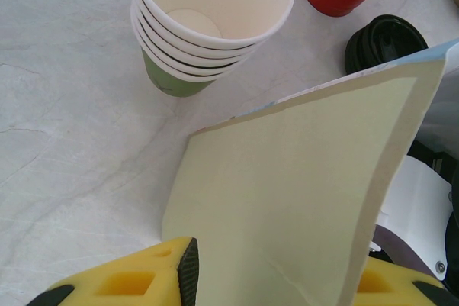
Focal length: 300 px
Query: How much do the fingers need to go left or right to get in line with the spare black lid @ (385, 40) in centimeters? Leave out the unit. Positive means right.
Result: 17.4
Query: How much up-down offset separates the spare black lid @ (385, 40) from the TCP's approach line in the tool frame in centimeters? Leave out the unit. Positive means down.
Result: -2.2
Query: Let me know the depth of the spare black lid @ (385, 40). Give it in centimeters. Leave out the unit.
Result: 35.4
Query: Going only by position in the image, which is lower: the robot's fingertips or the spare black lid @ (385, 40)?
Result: the robot's fingertips
